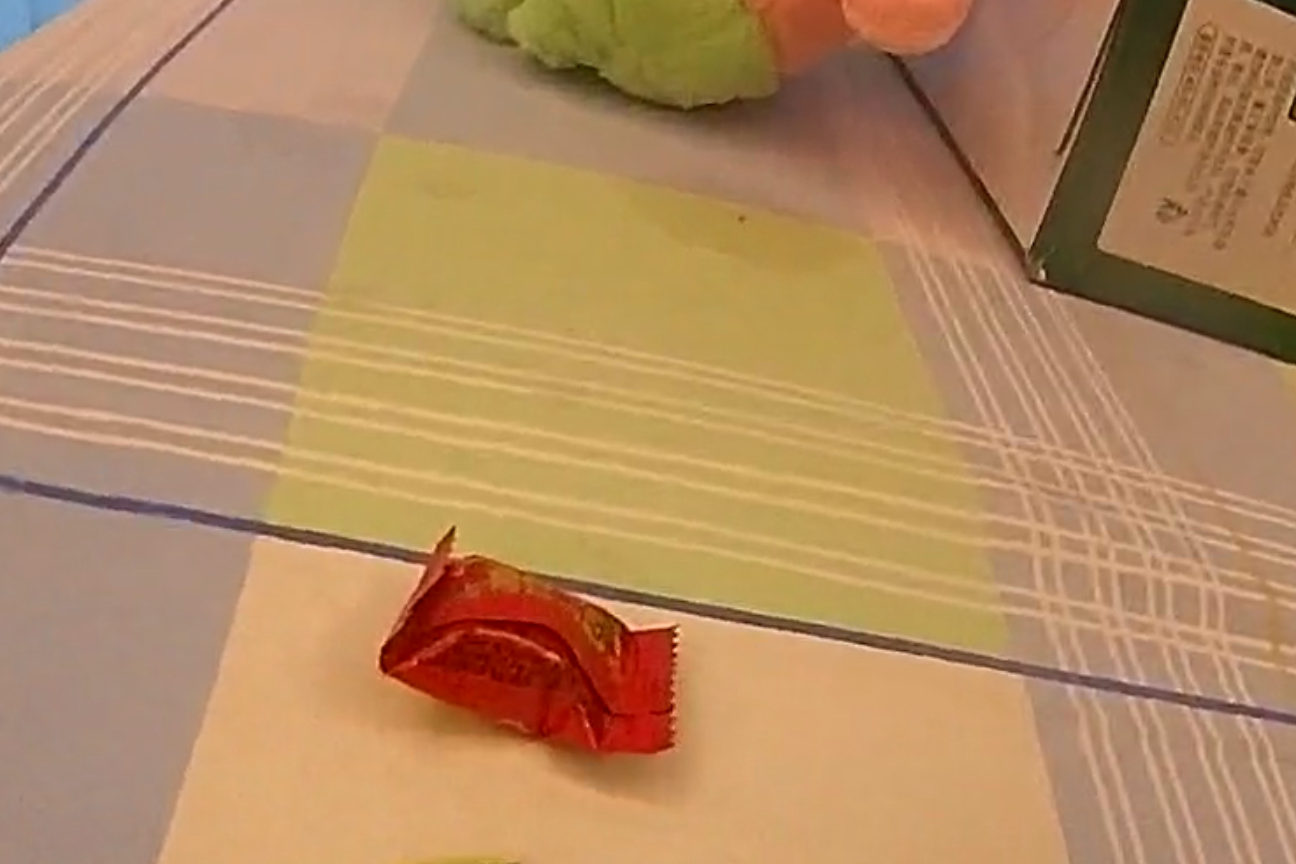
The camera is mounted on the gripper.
- Where should a robot be, right or left of the green box seen at <1207, 132>, to pull it away from the side edge of the picture it's nearest?
= left
- If this photo were flipped left-to-right, on which side would the green box seen at <1207, 132> appear, right or left?
= left
